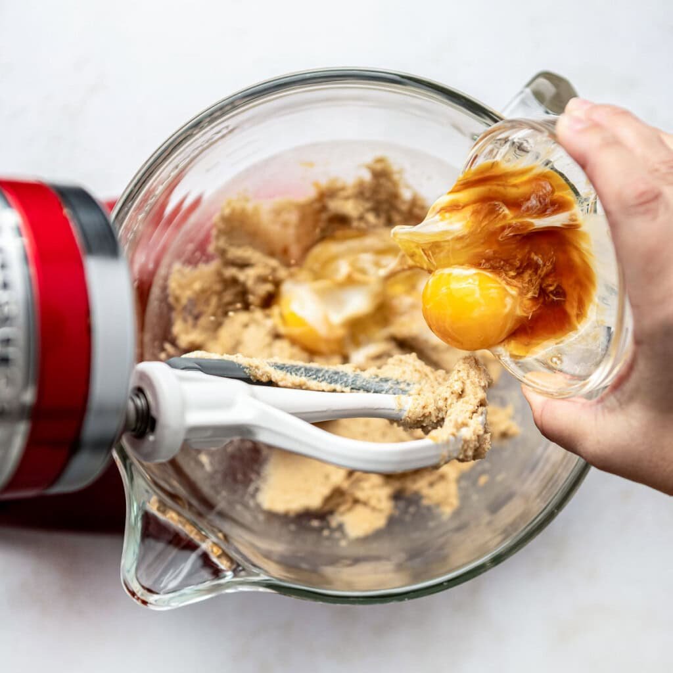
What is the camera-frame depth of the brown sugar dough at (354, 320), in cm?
66.6
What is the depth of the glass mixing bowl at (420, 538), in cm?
65.6
